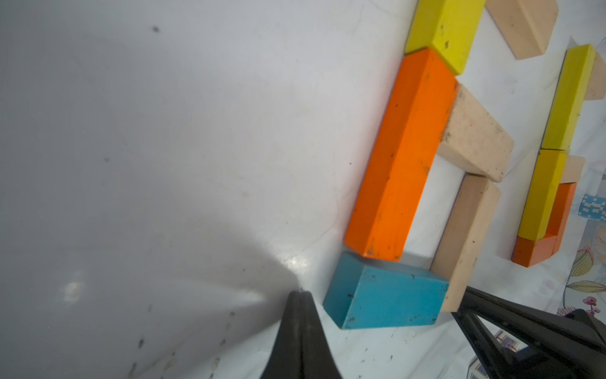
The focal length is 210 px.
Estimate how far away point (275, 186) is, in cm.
8.1
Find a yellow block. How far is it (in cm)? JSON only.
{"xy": [447, 20], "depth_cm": 8.8}
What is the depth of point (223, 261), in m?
0.08
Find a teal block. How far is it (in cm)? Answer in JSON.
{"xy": [382, 294], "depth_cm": 10.3}
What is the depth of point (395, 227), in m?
0.10
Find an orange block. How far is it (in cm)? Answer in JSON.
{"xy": [424, 93], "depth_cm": 9.1}
